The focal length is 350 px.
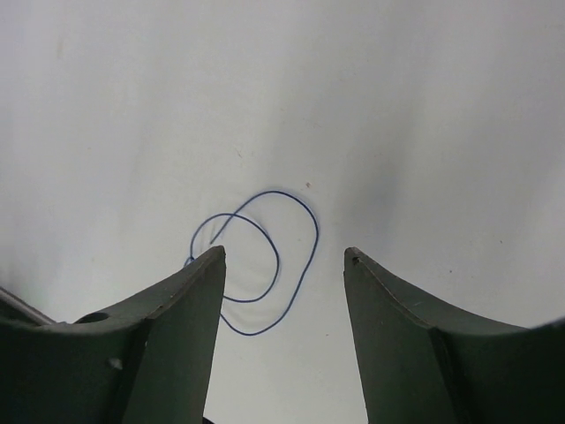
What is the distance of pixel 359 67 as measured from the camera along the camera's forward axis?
0.265 meters

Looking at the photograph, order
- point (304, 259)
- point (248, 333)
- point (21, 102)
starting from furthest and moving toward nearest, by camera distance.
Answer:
point (21, 102)
point (248, 333)
point (304, 259)

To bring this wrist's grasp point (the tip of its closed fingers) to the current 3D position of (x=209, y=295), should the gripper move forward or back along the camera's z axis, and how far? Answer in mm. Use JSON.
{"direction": "back", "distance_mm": 31}

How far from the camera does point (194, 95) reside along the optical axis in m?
0.324

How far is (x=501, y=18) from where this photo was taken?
22.8 centimetres

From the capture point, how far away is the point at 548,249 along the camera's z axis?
22.3 cm

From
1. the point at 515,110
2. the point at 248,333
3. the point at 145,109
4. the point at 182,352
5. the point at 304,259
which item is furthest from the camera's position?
the point at 145,109

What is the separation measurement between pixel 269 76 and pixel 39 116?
304 millimetres

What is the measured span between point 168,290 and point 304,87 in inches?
9.07

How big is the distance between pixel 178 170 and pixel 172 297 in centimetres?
26.4

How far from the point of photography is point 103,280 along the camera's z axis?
38.0cm

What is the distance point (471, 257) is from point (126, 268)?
12.86 inches

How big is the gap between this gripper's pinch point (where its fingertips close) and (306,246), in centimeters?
14.0

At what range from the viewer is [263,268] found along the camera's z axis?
304 mm

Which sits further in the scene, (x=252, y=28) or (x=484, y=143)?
(x=252, y=28)

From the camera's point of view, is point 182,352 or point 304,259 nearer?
point 182,352

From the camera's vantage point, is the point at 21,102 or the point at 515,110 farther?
the point at 21,102

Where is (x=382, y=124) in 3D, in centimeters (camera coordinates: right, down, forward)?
(7.3, -6.7, 26.0)

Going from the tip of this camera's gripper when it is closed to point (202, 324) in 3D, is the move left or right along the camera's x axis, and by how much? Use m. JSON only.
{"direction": "left", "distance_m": 0.025}

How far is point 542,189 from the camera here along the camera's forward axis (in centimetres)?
22.3

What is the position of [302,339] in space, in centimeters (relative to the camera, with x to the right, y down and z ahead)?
(1.4, 10.7, 29.3)

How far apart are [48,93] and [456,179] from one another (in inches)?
17.53

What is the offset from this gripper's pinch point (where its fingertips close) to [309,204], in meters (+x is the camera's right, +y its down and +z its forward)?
(0.020, -0.025, 0.135)

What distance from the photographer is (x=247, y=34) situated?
300 millimetres

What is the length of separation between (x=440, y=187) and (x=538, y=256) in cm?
7.6

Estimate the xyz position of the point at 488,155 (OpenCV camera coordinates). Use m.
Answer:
(0.138, -0.040, 0.234)

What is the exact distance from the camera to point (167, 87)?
33.5 cm
